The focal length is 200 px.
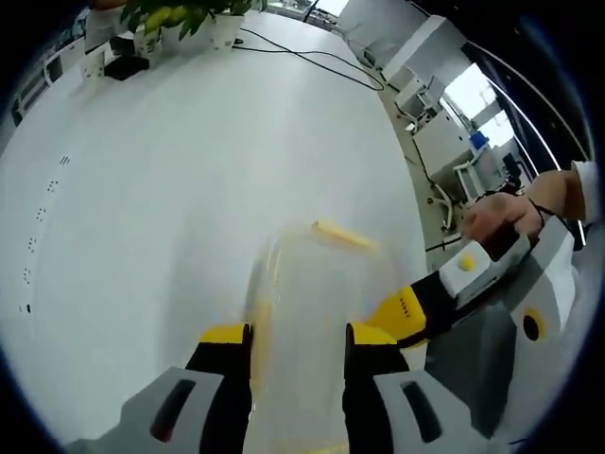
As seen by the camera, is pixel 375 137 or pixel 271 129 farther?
pixel 375 137

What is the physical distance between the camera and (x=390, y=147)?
1.225 feet

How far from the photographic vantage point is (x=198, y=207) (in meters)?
0.18

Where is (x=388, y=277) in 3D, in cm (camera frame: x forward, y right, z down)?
(24.7, 12.3, 5.8)

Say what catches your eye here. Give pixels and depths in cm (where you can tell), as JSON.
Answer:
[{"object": "black cable", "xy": [312, 59]}, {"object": "white table", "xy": [170, 170], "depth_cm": 18.1}, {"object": "clear plastic container", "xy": [307, 303]}]

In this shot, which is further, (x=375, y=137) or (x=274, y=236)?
(x=375, y=137)

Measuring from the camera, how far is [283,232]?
21.0cm

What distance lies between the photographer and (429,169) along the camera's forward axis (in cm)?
205.2

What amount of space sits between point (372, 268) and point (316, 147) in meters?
0.19

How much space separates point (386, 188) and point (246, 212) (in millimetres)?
234

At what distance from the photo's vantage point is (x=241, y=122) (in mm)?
240

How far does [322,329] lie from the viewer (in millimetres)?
190

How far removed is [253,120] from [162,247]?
0.684 feet

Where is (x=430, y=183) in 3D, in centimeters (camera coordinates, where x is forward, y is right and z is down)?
(211.9, 171.6, -67.3)

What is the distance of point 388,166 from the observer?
0.34 m

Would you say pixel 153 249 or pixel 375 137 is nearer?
pixel 153 249

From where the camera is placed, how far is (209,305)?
158 mm

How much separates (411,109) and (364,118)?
10.944 ft
